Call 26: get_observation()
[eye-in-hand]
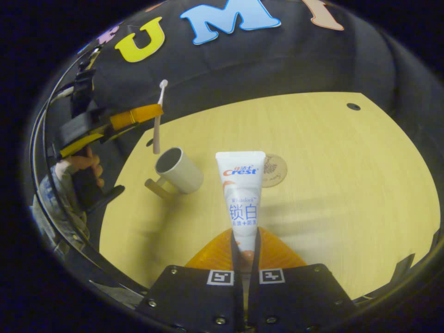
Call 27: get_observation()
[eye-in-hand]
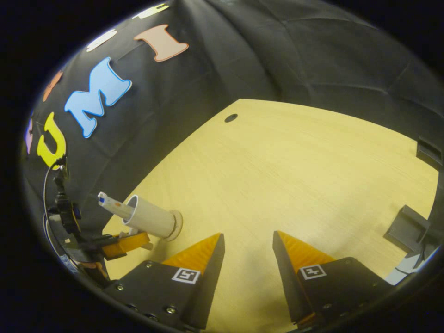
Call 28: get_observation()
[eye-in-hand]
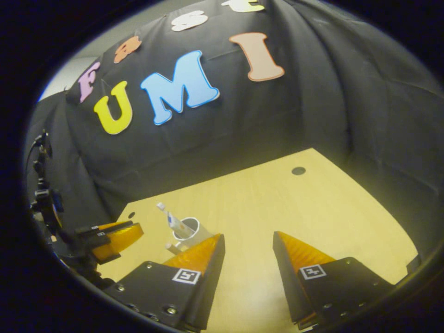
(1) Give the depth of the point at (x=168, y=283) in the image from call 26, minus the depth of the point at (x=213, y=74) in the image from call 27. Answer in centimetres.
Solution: -48.3 cm.
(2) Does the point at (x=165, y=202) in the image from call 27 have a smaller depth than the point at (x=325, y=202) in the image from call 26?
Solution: No.
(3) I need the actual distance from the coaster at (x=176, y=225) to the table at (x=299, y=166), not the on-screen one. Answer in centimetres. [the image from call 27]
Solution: About 28.5 cm.
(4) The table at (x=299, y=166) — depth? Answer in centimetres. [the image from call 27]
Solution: About 24.0 cm.
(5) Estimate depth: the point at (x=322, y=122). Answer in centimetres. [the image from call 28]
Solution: About 52.3 cm.
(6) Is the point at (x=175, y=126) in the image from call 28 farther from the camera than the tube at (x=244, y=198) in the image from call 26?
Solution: Yes.
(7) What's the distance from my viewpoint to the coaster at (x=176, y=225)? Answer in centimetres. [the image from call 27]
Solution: About 30.0 cm.
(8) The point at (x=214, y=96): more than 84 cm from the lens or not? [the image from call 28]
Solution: No.
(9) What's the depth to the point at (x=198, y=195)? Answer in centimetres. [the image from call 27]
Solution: About 34.1 cm.
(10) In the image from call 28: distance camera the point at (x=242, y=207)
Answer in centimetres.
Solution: About 45.2 cm.
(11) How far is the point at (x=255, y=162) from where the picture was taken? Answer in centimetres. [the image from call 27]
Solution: About 30.7 cm.
